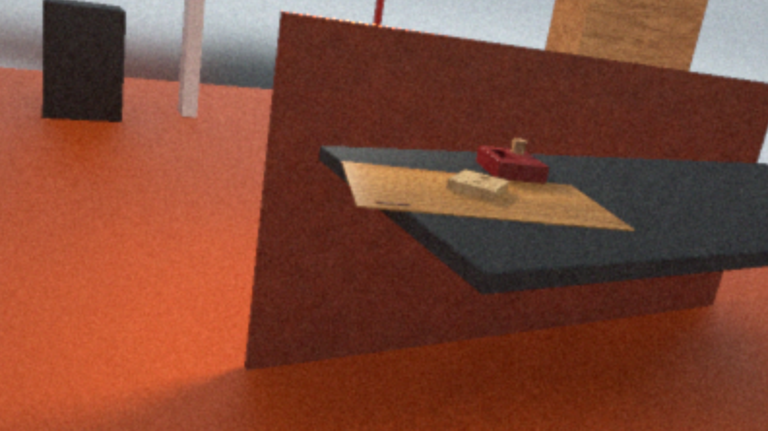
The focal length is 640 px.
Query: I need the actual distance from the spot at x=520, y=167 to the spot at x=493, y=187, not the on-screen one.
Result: ~139mm
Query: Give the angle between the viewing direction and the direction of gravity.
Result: ~71°
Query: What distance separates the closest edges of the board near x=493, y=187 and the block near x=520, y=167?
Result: ~52mm
